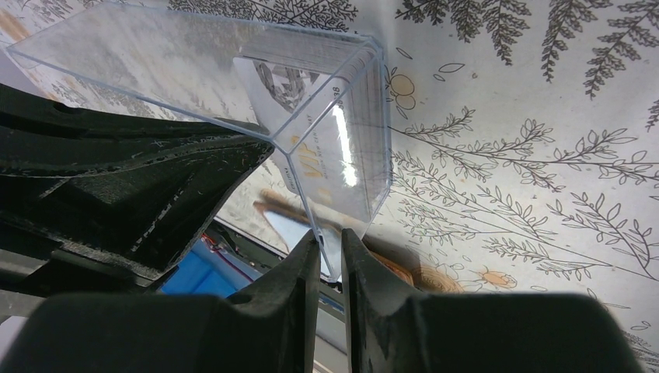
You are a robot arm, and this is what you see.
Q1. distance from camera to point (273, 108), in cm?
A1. 14.5 centimeters

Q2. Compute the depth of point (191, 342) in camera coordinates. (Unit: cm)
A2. 3.1 centimeters

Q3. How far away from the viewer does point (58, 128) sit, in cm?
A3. 11.5 centimeters

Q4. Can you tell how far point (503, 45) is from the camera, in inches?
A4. 4.0 inches

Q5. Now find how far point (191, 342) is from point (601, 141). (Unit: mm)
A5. 130 millimeters

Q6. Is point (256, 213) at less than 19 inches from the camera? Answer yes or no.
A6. Yes

